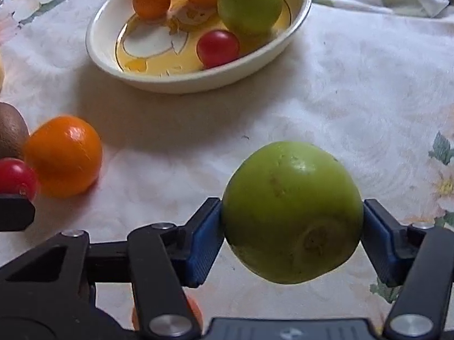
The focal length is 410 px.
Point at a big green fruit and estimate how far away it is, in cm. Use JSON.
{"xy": [291, 204], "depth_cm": 11.2}
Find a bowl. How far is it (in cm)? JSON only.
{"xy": [166, 43], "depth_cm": 33.9}
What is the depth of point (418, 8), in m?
0.620
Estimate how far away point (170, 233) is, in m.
0.097
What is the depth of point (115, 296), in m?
0.198
